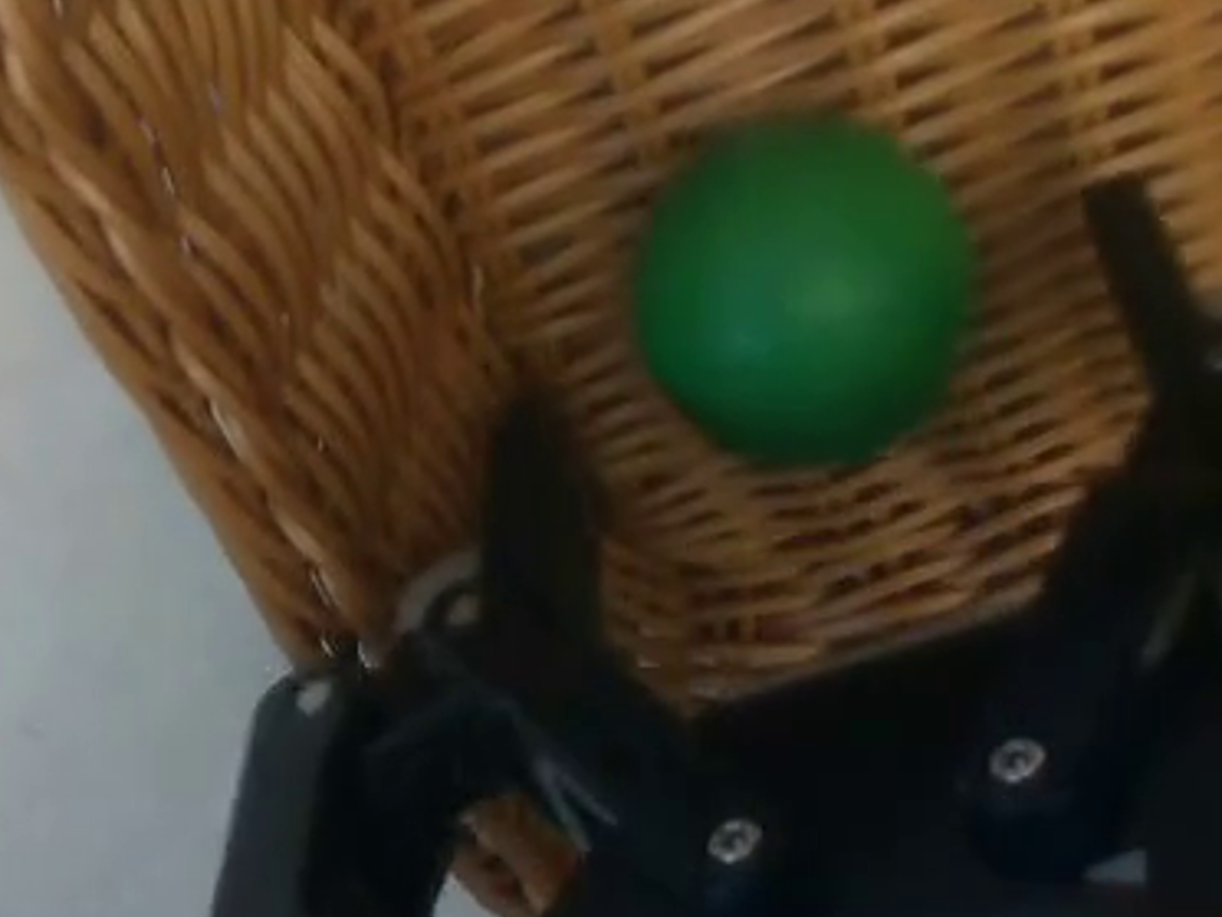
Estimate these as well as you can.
(1) Let's figure out how wide the ball is. No need to be exact.
Solution: Approximately 4cm
